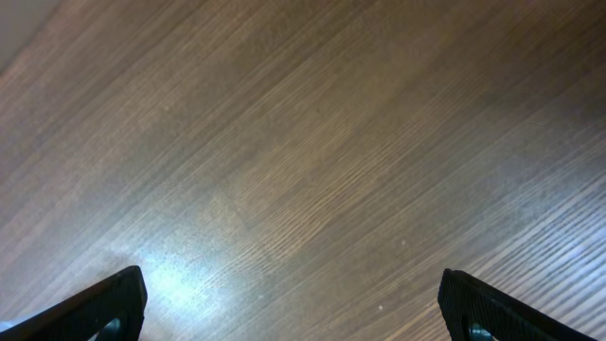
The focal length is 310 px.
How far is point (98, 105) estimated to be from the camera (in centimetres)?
35.1

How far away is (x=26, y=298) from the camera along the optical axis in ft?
1.195

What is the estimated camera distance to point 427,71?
29.2 centimetres

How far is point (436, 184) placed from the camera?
0.290 meters

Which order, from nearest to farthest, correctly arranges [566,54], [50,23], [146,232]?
1. [566,54]
2. [146,232]
3. [50,23]

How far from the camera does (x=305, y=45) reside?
312 millimetres

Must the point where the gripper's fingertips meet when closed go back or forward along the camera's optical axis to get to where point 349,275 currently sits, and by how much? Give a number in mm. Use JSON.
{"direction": "forward", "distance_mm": 207}

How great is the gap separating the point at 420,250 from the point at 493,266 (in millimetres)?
66

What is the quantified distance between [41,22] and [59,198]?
21.2cm

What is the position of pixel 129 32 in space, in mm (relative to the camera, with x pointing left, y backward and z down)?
(194, -346, -155)

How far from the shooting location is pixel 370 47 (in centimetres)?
30.1

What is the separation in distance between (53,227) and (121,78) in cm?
19.5

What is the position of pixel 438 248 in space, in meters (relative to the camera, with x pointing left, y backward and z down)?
(-0.131, -0.289, 0.075)

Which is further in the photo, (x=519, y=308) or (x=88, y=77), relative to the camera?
(x=88, y=77)

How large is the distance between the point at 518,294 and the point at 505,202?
8.4cm

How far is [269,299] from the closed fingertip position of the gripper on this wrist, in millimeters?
244

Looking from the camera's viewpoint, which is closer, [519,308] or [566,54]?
[519,308]

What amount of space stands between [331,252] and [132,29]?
1.082 ft

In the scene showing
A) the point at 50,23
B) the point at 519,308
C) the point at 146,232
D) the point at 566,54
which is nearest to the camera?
the point at 519,308

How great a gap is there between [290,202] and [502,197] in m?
0.199

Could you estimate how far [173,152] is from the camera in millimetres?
335

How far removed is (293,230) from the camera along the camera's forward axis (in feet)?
1.024

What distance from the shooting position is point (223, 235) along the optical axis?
324mm

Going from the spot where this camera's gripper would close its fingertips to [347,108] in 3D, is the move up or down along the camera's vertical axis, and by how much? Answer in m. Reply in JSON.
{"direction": "up", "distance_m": 0.095}

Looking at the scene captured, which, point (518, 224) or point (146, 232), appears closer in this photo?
point (518, 224)

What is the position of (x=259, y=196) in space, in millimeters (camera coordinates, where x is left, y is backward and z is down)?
(42, -318, 28)

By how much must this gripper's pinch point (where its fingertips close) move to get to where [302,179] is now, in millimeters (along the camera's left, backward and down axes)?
(-3, -216, -25)
